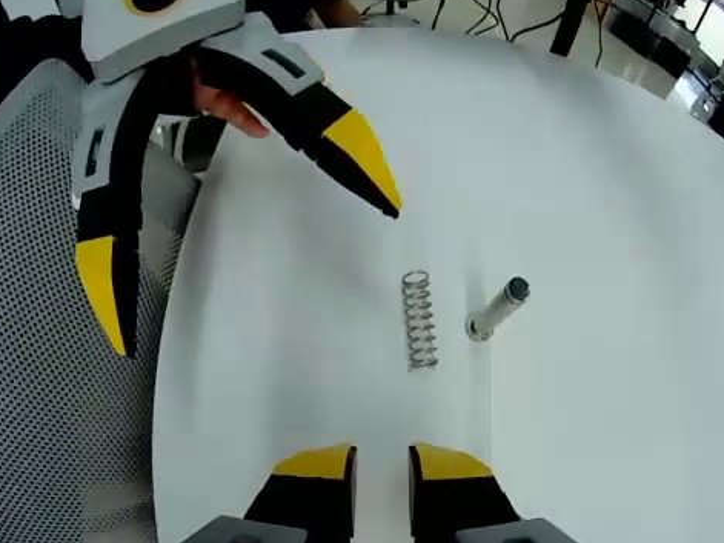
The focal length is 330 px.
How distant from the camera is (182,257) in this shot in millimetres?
205

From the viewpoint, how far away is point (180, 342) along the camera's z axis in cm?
17.8

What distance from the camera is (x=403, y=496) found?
0.14 metres

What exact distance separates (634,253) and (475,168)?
0.15 meters

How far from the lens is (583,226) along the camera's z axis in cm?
20.8

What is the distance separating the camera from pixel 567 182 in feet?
0.75

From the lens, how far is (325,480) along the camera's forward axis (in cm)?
7.6

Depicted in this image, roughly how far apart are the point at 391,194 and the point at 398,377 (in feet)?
0.31

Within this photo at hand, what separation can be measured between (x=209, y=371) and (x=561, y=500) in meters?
0.22

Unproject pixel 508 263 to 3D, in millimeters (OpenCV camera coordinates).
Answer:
(93, -6, 194)

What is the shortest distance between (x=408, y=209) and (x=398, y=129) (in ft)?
0.28

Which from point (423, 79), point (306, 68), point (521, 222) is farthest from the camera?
point (423, 79)

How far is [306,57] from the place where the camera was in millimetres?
132

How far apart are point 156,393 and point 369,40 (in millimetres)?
425

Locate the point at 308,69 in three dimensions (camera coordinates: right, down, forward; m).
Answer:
(-0.025, -0.095, 0.130)

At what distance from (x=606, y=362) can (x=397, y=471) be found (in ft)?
0.49

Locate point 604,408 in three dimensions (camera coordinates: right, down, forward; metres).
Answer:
(0.153, 0.082, 0.149)

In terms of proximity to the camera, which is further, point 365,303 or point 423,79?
point 423,79

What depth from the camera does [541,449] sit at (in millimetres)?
143

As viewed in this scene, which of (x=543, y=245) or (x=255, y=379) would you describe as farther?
(x=543, y=245)

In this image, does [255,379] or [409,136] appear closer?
[255,379]

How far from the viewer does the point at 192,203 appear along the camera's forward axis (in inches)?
9.13

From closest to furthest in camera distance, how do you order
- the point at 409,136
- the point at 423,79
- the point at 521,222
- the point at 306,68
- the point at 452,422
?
the point at 306,68
the point at 452,422
the point at 521,222
the point at 409,136
the point at 423,79
